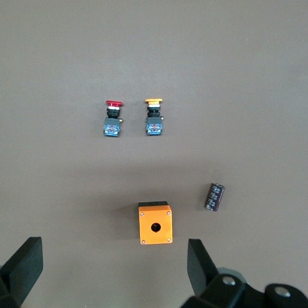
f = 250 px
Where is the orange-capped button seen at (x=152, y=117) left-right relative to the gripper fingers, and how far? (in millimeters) Right by 57 mm
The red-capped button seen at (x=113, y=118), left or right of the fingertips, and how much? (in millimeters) Left by 30 mm
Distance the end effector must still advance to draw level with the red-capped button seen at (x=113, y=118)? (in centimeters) 40.9 cm
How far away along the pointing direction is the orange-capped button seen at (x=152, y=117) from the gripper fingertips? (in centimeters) 40.1 cm
